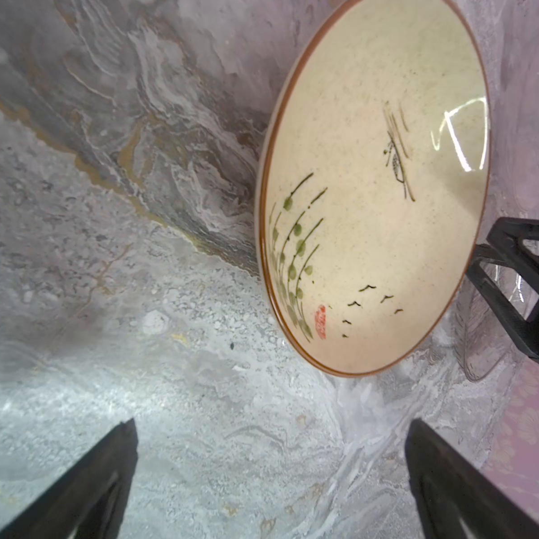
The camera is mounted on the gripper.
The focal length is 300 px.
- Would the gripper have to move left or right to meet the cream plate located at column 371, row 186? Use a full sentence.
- To center on the cream plate located at column 371, row 186, the arm must translate right.
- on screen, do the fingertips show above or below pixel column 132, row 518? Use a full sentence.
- The fingertips appear above pixel column 132, row 518 in the shot.
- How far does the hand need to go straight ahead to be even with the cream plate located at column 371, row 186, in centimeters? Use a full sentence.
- Looking down the gripper's axis, the fingertips are behind the cream plate located at column 371, row 186 by 12.0 cm.
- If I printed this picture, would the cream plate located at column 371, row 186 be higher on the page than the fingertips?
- Yes.
